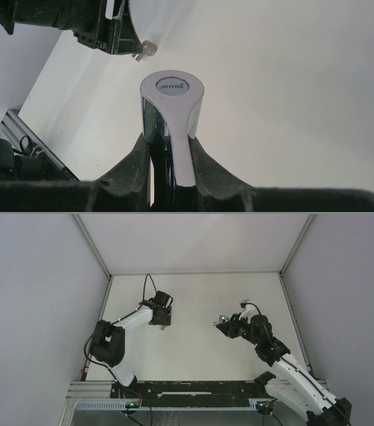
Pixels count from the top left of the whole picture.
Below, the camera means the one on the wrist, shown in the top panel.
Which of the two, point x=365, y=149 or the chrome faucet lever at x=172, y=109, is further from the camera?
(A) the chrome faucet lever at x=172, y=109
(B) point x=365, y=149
(B) point x=365, y=149
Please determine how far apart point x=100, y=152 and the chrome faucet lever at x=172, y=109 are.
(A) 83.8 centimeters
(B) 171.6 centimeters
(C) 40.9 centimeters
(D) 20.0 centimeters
(C) 40.9 centimeters
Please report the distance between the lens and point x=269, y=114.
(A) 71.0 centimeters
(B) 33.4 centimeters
(B) 33.4 centimeters
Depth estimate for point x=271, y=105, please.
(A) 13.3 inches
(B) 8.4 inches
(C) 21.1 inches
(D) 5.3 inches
(A) 13.3 inches
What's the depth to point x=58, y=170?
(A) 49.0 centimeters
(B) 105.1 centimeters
(A) 49.0 centimeters
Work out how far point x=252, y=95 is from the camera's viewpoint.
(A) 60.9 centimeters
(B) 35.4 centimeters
(B) 35.4 centimeters
